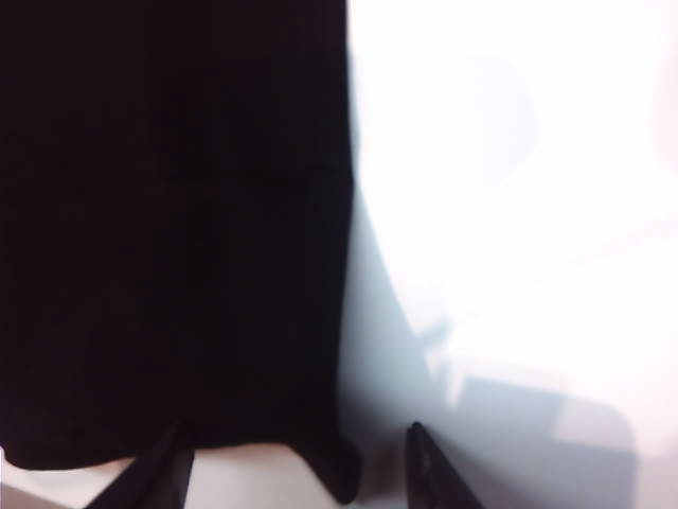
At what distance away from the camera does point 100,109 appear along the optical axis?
123 millimetres

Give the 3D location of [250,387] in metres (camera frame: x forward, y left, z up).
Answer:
(0.119, 0.023, -0.033)

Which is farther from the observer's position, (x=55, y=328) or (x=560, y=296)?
(x=55, y=328)

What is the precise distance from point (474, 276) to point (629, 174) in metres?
0.035

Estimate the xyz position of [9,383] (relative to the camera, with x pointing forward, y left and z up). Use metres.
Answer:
(0.139, 0.097, -0.038)

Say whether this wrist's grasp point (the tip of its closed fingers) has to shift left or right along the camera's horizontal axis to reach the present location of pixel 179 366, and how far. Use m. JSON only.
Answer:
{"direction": "left", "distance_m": 0.033}

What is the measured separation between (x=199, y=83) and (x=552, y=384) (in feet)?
0.341

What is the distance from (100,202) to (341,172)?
66 mm

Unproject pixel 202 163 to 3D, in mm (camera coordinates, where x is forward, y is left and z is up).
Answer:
(117, 34, 22)

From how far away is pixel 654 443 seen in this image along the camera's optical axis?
95 mm

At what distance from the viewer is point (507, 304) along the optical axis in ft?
0.332

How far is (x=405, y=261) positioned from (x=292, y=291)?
0.028 metres

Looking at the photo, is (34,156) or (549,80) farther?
(34,156)

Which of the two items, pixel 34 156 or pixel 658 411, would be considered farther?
pixel 34 156

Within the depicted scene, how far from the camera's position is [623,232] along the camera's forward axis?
92mm

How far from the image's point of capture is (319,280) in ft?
0.374

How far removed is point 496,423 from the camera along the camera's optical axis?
0.106 meters

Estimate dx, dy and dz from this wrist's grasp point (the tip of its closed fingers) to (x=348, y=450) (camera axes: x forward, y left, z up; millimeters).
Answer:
(22, -10, -11)

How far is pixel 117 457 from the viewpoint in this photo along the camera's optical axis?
0.135 meters

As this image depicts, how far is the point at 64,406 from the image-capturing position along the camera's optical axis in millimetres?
133

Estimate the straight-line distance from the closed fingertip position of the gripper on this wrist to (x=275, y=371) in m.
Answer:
0.025

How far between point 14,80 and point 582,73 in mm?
139

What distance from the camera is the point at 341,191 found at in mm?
110

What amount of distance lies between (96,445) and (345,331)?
0.080 meters
